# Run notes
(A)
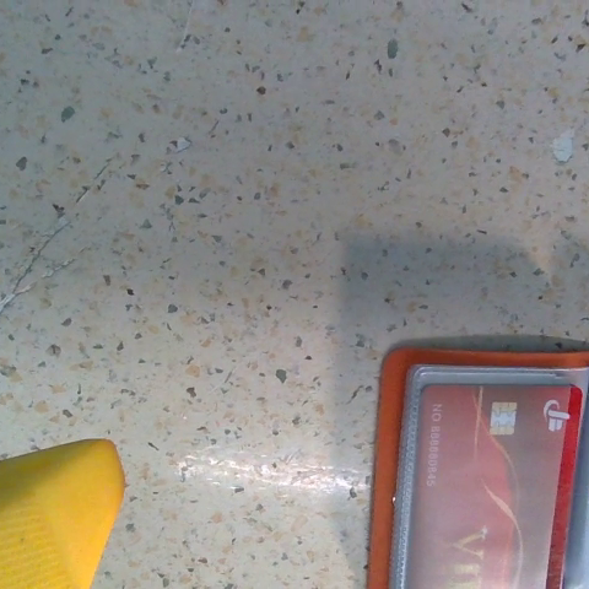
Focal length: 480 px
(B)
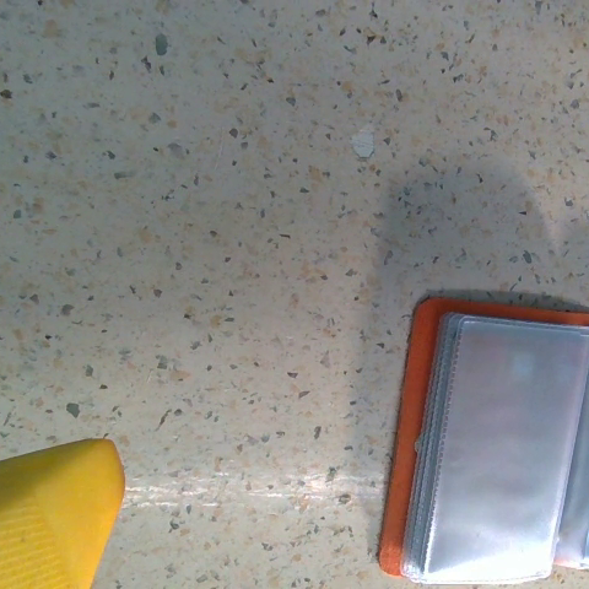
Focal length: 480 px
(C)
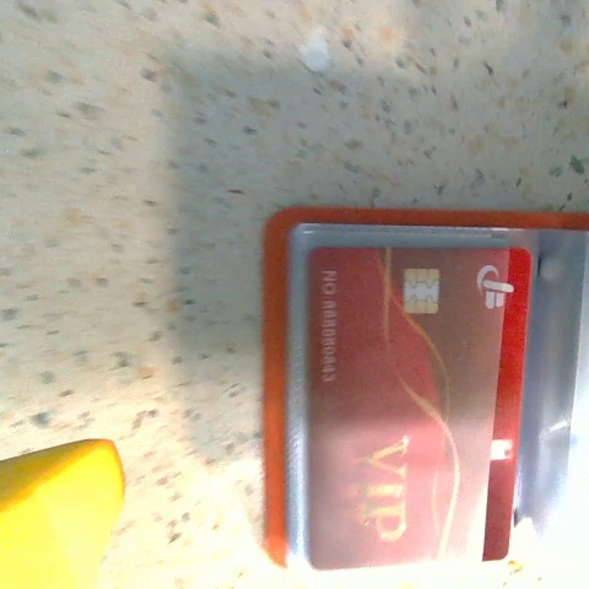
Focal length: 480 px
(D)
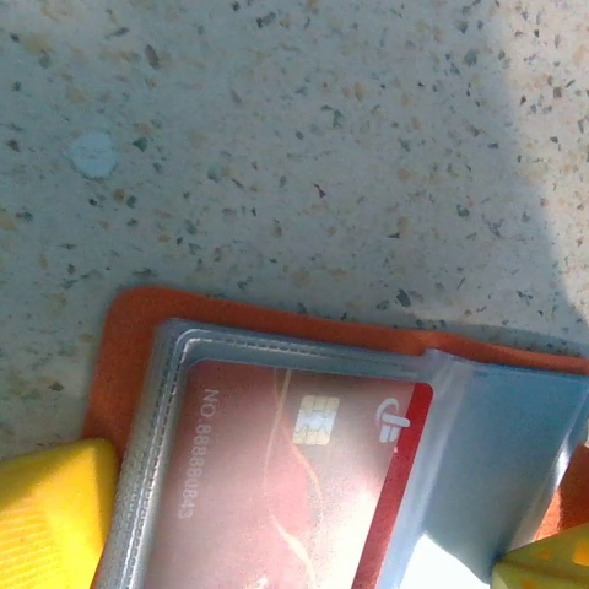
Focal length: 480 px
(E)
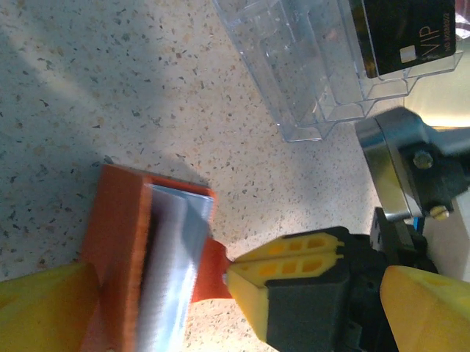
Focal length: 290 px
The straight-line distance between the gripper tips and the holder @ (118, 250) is 4 cm.
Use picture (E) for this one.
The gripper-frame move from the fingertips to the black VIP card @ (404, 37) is 11 cm to the right, 7 cm up and 14 cm forward.
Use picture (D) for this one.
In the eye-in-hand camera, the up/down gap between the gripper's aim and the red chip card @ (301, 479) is 1 cm down.
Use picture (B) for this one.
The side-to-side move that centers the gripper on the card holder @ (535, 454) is 6 cm to the right.
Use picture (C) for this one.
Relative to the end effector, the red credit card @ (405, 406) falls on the right.
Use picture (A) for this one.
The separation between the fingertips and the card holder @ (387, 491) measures 7 cm.
